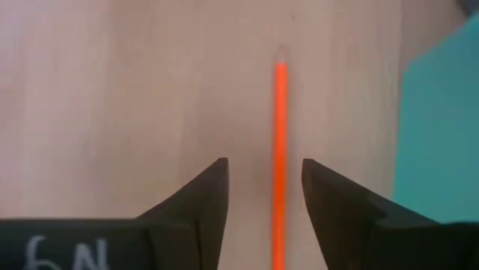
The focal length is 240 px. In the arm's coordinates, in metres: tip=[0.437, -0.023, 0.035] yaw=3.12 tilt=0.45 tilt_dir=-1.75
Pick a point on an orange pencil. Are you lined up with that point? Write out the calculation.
Orange pencil: pixel (280, 67)
Spot straight below the gripper: (250, 169)
Gap right in the image ≈ 0.020 m
Gap up in the image ≈ 0.065 m
Image right, in the arm's axes = (cos(yaw), sin(yaw)) = (cos(3.12), sin(3.12)) = (-1.000, 0.022)
Image up, in the arm's axes = (-sin(yaw), cos(yaw)) = (-0.022, -1.000)
Move = gap right × image right + gap up × image up = 0.020 × (-1.000, 0.022) + 0.065 × (-0.022, -1.000) = (-0.021, -0.065) m
New position = tip + move = (0.437, -0.023) + (-0.021, -0.065) = (0.416, -0.088) m
Length of the move = √((-0.021)² + (-0.065)²) = 0.068 m
Lined up (within 0.02 m)? 0.068 ≥ 0.02, so no
